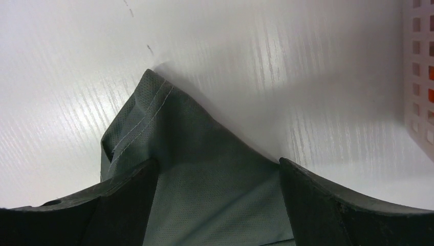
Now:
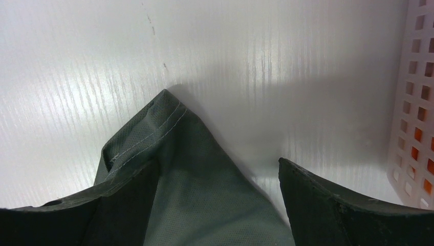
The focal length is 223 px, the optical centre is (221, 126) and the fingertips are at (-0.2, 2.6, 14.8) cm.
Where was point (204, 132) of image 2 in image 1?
[196, 108]
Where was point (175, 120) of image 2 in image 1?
[162, 98]
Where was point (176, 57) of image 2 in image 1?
[158, 36]
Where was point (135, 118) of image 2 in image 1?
[127, 104]
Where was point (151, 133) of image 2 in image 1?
[142, 118]
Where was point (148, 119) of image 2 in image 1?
[138, 104]
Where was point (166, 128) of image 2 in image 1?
[155, 108]
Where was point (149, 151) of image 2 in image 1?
[144, 138]
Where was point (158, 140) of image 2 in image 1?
[149, 123]
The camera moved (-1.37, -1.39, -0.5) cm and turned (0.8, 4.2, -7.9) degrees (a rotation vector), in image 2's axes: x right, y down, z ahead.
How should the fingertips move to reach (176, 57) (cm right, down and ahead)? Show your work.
In image 1: (158, 36)
Lens distortion: small
With the camera's turn undone = (158, 36) rotated by (-0.8, -4.2, 7.9) degrees = (154, 29)
Shift in y = 29 − 57 = -28 px
Pixels from centre = 29 − 126 = -97 px
Depth = (focal length × move down − pixels from centre × move ahead) ÷ shift = (223 × (-1.39) − (-97) × (-0.5)) ÷ (-28) = (-309.97 − 48.5) ÷ (-28) = -358.47 ÷ (-28) = 12.8 cm
Right of the camera = (x − centre x) × depth ÷ focal length = (176 − 221) × 12.8 ÷ 223 = -2.6 cm
Down from the camera = (y − centre y) × depth ÷ focal length = (57 − 126) × 12.8 ÷ 223 = -4.0 cm
Offset = (right, down, depth) − fingertips = (-2.6, -4.0, 12.8) − (-0.2, 2.6, 14.8) = (-2.4, -6.6, -2.0) cm
If I closed now, would that point be between the fingertips? no
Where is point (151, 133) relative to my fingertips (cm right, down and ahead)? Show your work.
In image 1: (142, 118)
Lens distortion: small
With the camera's turn undone = (142, 118) rotated by (-0.8, -4.2, 7.9) degrees = (125, 109)
Shift in x = 125 − 151 = -26 px
Pixels from centre = 125 − 221 = -96 px
Depth = (focal length × move right − pixels from centre × move ahead) ÷ shift = (223 × (-1.37) − (-96) × (-0.5)) ÷ (-26) = (-305.51 − 48) ÷ (-26) = -353.51 ÷ (-26) = 13.6 cm
Right of the camera = (x − centre x) × depth ÷ focal length = (151 − 221) × 13.6 ÷ 223 = -4.3 cm
Down from the camera = (y − centre y) × depth ÷ focal length = (133 − 126) × 13.6 ÷ 223 = 0.4 cm
Offset = (right, down, depth) − fingertips = (-4.3, 0.4, 13.6) − (-0.2, 2.6, 14.8) = (-4.1, -2.2, -1.2) cm
If I closed now, would that point be between the fingertips? no
